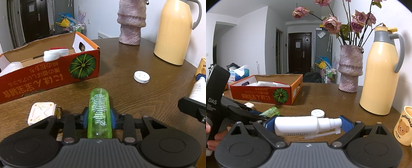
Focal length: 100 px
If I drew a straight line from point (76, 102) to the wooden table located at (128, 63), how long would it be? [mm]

That's roughly 196 millimetres.

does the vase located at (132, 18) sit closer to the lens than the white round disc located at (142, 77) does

No.

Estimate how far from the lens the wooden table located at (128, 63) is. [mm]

About 303 millimetres.

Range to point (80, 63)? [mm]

About 201 millimetres from the camera.

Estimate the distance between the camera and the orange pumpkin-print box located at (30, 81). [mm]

About 173 millimetres from the camera.

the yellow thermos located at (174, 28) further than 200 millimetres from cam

Yes.

